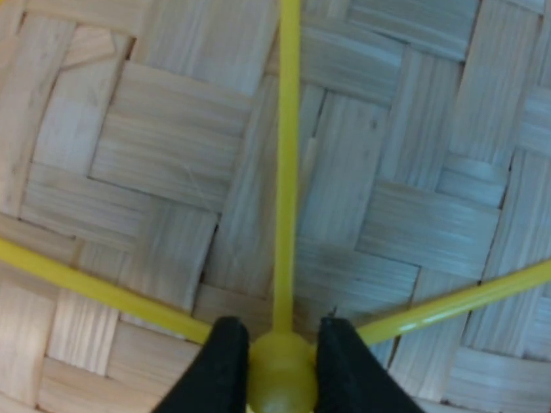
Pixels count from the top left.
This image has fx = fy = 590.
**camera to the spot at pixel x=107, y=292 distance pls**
13.0 cm

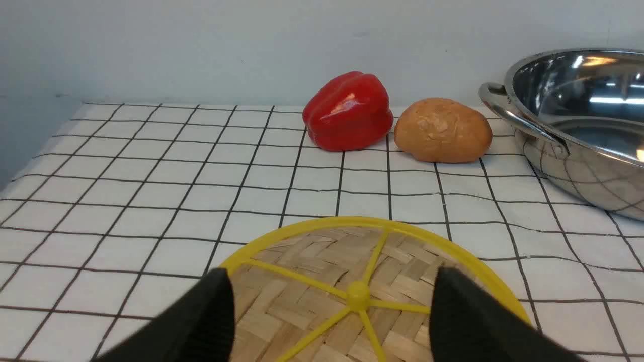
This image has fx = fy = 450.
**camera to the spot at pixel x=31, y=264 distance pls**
35.1 cm

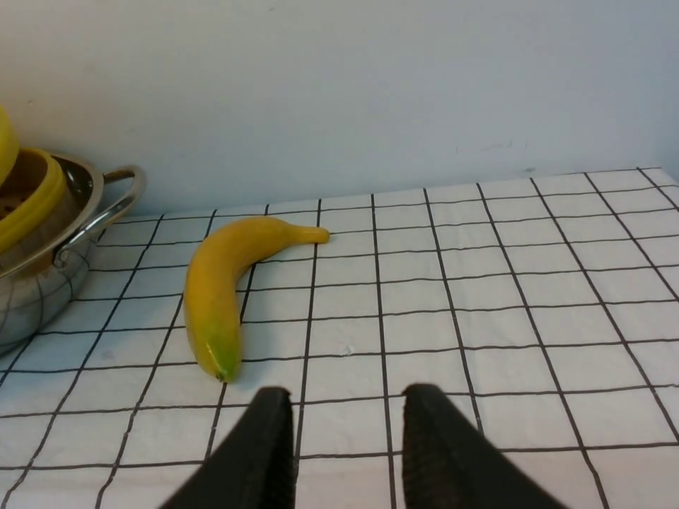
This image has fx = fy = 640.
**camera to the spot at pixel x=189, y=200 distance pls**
60.2 cm

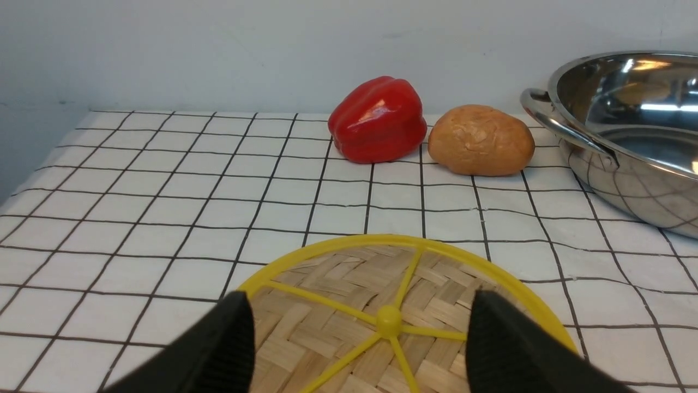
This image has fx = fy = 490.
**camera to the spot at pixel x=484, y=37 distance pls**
52.6 cm

